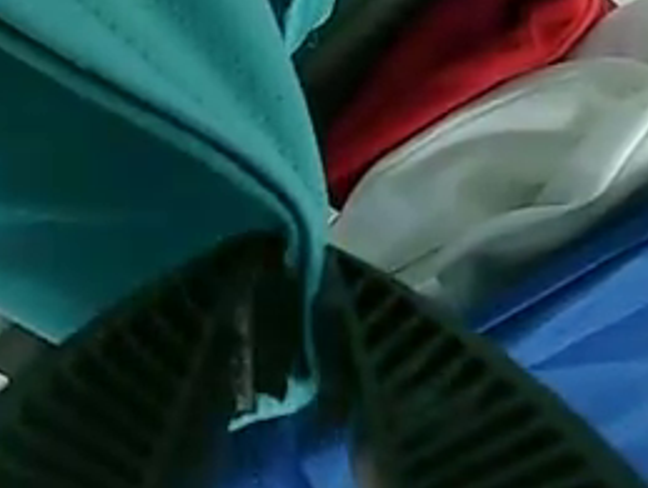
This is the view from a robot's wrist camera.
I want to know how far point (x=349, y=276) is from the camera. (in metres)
Point (x=349, y=276) sits about 0.130 m away.

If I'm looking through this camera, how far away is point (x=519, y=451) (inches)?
About 3.9 in.

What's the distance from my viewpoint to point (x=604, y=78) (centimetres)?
22.2 cm, roughly.

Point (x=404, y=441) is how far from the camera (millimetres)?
The camera is 101 mm from point (x=404, y=441).

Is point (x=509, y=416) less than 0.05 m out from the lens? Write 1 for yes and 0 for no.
0

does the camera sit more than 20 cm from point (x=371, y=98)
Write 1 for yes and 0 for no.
1

